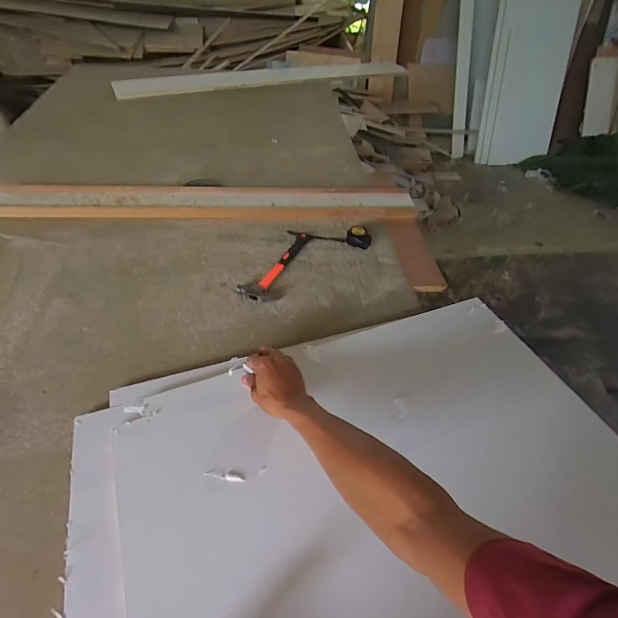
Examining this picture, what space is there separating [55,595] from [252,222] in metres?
0.826

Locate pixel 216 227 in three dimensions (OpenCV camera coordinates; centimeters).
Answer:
(-23.8, -21.0, 100.7)

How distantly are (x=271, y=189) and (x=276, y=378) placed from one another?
70.5cm

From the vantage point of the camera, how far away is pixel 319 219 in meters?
1.082

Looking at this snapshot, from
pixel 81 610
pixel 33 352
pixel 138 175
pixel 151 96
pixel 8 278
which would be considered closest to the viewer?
pixel 81 610

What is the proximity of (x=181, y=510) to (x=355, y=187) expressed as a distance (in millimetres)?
949

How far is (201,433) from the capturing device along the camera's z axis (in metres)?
0.594

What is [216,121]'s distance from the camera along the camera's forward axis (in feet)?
4.658

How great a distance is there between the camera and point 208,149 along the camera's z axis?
1.275 meters

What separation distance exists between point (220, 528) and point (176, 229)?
719 mm

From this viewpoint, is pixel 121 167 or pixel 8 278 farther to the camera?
pixel 121 167

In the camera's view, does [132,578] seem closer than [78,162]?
Yes

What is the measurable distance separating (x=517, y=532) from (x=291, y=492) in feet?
1.403

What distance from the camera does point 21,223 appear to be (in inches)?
37.77

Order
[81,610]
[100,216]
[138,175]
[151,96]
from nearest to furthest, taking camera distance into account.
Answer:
[81,610] → [100,216] → [138,175] → [151,96]

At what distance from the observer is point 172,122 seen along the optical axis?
1.382m

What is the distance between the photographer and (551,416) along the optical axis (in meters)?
0.685

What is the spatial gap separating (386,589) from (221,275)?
669mm

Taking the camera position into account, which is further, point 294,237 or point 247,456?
point 294,237

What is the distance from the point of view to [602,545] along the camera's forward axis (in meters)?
0.603

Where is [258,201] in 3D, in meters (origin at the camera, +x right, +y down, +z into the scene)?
(-0.140, -0.302, 1.091)

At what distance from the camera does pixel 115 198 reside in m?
1.042

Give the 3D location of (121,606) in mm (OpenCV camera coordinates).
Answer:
(-215, 341, 447)
